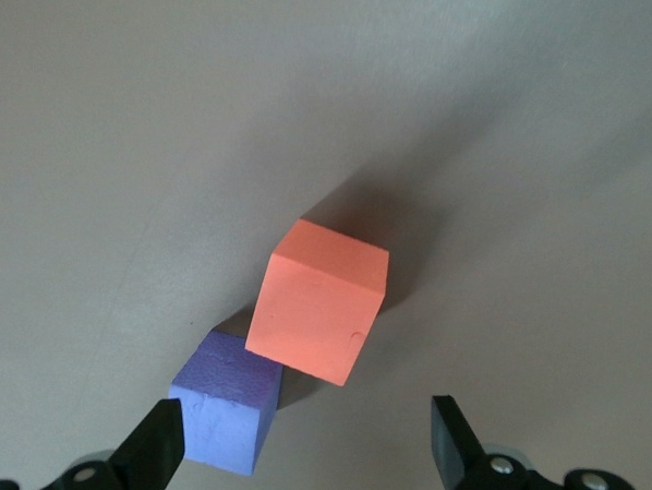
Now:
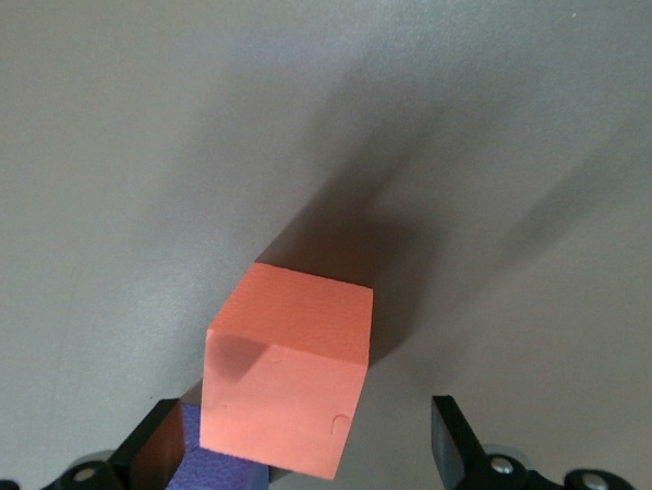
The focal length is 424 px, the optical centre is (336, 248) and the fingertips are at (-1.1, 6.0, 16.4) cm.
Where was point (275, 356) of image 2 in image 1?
[318, 279]
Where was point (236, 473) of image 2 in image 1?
[260, 384]
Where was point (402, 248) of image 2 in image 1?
[416, 222]
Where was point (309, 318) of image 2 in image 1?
[342, 260]
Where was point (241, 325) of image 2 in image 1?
[294, 254]
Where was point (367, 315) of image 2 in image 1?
[385, 267]
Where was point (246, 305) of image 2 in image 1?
[296, 244]
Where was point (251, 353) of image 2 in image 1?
[299, 275]
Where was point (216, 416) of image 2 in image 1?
[263, 323]
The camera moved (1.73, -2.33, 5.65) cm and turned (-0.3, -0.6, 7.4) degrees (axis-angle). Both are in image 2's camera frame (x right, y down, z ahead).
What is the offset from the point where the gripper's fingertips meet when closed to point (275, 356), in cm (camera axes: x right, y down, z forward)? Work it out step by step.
In image 1: (318, 279)
Lens distortion: small
Without the rotation = (318, 279) rotated by (0.3, 0.6, -7.4) degrees = (326, 279)
Shift in y = 279 - 356 = -77 px
Pixels from centre = 279 - 248 = 31 px
Depth = (focal length · move down - pixels from centre · move ahead) / shift = (424 · (-2.33) - 31 · 5.65) / (-77) = (-987.92 - 175.15) / (-77) = -1163.07 / (-77) = 15.1 cm
Right of the camera = (x - centre x) · depth / focal length = (275 - 336) · 15.1 / 424 = -2.2 cm
Down from the camera = (y - centre y) · depth / focal length = (356 - 248) · 15.1 / 424 = 3.8 cm
Offset = (right, down, depth) - fingertips = (-2.2, 3.8, 15.1) - (-1.1, 6.0, 16.4) = (-1.1, -2.2, -1.3) cm
Is that point where the fingertips would close? no
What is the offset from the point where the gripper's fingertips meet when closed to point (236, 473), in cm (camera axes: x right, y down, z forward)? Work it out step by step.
In image 1: (260, 384)
Lens distortion: small
Without the rotation = (260, 384) rotated by (0.3, 0.6, -7.4) degrees = (283, 390)
Shift in y = 390 - 473 = -83 px
Pixels from centre = 390 - 248 = 142 px
Depth = (focal length · move down - pixels from centre · move ahead) / shift = (424 · (-2.33) - 142 · 5.65) / (-83) = (-987.92 - 802.3) / (-83) = -1790.22 / (-83) = 21.6 cm
Right of the camera ≈ -5.2 cm
Down from the camera ≈ 11.6 cm
Offset = (right, down, depth) - fingertips = (-5.2, 11.6, 21.6) - (-1.1, 6.0, 16.4) = (-4.1, 5.6, 5.2) cm
Is that point where the fingertips would close? no
